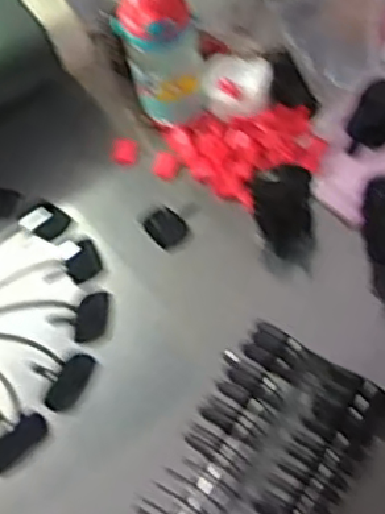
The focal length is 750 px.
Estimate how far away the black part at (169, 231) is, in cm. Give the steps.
Edges: (150, 211), (182, 244)
Actual span ≈ 5.0 cm
Apparent span = √((182 - 150)² + (244 - 211)²) = 46 px
Depth = focal length × actual span / apparent span = 750 × 5.0 / 46 = 81.5 cm
